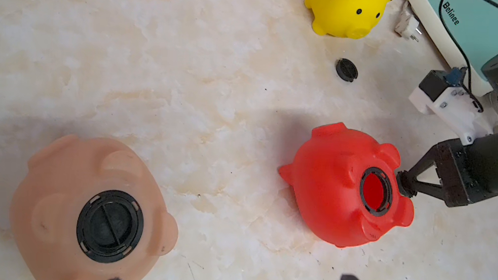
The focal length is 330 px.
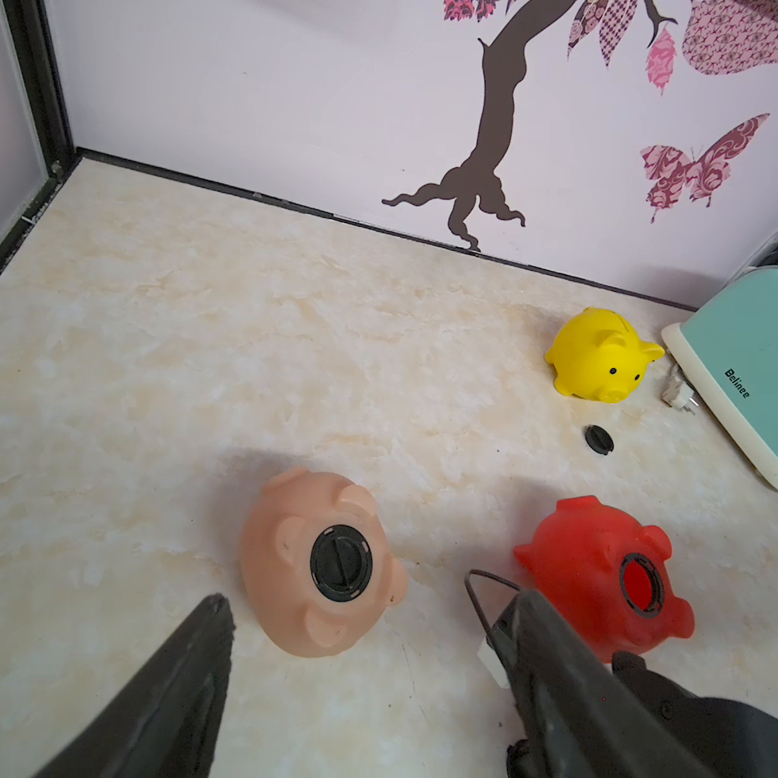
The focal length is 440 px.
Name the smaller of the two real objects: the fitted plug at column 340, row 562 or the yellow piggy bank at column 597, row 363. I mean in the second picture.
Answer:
the fitted plug
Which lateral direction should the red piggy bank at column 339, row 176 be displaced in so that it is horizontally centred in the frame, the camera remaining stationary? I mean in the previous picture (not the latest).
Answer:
left
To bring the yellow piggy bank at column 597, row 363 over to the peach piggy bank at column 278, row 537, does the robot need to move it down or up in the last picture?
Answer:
down
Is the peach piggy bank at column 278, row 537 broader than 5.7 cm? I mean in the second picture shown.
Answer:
yes
